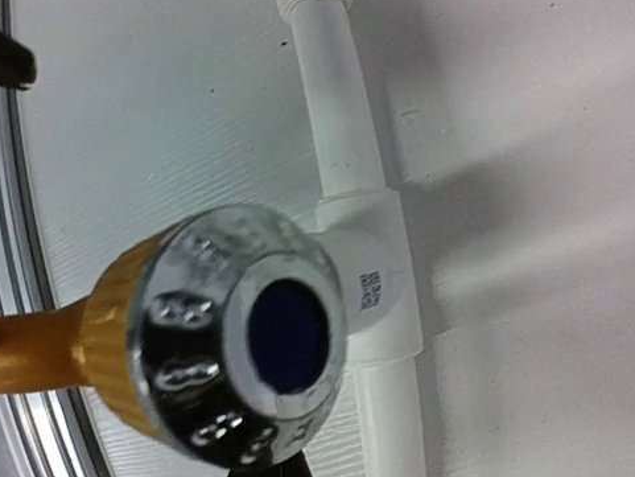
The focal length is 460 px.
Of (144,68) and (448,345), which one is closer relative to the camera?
(448,345)

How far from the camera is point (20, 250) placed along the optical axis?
0.267m

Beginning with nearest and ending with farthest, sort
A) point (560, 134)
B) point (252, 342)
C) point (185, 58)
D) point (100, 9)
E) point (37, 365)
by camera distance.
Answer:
point (252, 342) < point (37, 365) < point (560, 134) < point (185, 58) < point (100, 9)

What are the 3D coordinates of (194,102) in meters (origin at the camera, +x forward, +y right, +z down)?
(0.227, -0.064, -0.072)

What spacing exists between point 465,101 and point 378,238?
74mm

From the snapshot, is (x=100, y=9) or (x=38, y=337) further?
(x=100, y=9)

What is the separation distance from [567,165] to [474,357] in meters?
0.087

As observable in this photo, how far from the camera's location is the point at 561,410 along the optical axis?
16.6 cm

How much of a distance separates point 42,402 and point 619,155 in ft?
1.176

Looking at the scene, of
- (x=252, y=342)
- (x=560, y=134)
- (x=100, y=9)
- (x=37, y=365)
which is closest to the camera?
(x=252, y=342)

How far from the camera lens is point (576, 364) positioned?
6.47 inches

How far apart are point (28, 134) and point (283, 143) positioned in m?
0.210

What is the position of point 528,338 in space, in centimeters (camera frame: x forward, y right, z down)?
(17.2, 8.8, 4.1)

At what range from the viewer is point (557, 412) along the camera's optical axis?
166 millimetres

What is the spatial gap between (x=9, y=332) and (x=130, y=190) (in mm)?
174

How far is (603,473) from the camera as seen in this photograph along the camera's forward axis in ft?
0.513

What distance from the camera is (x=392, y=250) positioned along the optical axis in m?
0.166

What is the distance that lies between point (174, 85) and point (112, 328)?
0.681 ft

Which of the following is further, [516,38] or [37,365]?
[516,38]

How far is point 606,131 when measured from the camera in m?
0.160

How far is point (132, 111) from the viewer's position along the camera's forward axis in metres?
0.242

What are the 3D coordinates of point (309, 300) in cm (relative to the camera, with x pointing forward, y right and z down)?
(6.3, -0.1, 0.9)

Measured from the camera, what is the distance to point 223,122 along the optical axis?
22.1 centimetres
